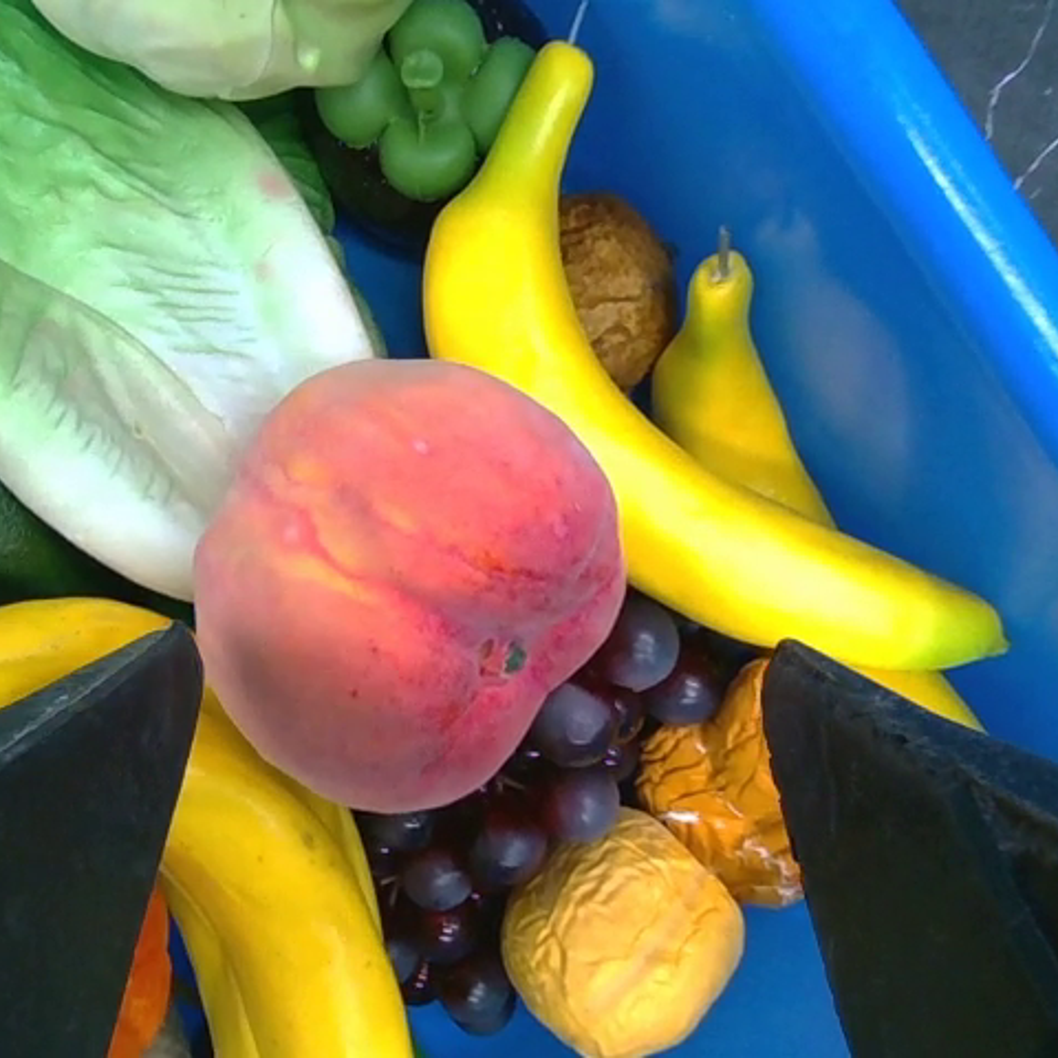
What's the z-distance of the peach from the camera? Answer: roughly 14.3 centimeters
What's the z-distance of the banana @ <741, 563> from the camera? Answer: roughly 20.3 centimeters
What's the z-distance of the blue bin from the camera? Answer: roughly 17.0 centimeters
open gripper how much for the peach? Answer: roughly 6.7 centimeters
